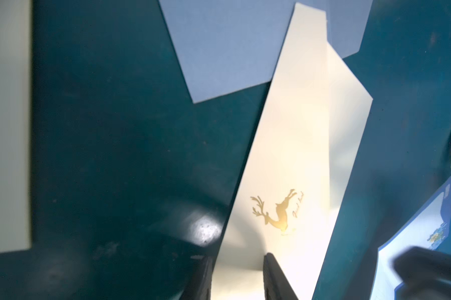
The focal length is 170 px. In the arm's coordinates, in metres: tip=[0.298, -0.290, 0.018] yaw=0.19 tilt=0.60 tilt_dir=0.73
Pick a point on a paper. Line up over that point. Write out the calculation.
Paper: pixel (226, 35)
Going straight down, the gripper lands at: (233, 250)
Error right in the picture ≈ -0.004 m
Error up in the picture ≈ 0.106 m
Picture right, in the arm's axes = (cos(yaw), sin(yaw)) = (cos(0.19), sin(0.19)) = (0.982, 0.189)
Picture up, in the arm's axes = (-sin(yaw), cos(yaw)) = (-0.189, 0.982)
Move = error right · picture right + error up · picture up = -0.004 · (0.982, 0.189) + 0.106 · (-0.189, 0.982) = (-0.024, 0.103) m
New position = tip + move = (0.298, -0.290) + (-0.024, 0.103) = (0.274, -0.187) m
Length of the move = √((-0.024)² + 0.103²) = 0.106 m
Lined up to begin with (within 0.02 m)? 0.106 ≥ 0.02, so no
